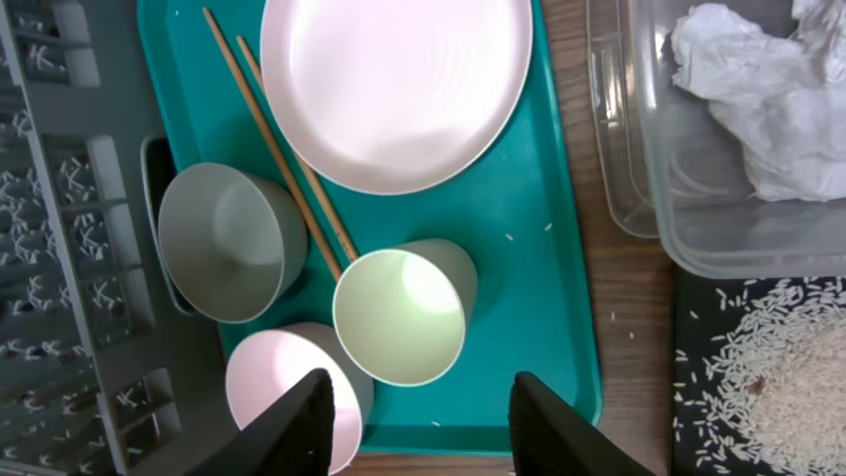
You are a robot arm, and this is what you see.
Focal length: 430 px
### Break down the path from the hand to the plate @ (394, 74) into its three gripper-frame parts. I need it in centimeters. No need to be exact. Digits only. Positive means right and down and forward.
-2, -5, 24

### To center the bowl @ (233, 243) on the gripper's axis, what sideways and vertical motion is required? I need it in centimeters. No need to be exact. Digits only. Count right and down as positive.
-16, 9

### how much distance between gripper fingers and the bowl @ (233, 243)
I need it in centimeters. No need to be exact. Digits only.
32

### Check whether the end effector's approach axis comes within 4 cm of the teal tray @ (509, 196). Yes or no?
No.

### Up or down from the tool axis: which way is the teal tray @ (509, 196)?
down

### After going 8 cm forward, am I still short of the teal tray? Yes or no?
Yes.

